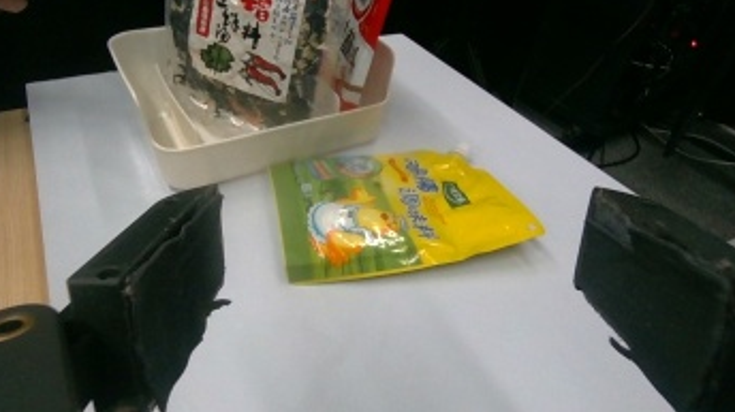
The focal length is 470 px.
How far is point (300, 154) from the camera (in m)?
0.429
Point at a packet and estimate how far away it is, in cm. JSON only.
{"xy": [387, 214], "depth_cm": 36.6}
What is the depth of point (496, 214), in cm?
37.9
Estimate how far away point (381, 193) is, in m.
0.383
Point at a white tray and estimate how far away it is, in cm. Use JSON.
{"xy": [201, 159], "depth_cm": 37.4}
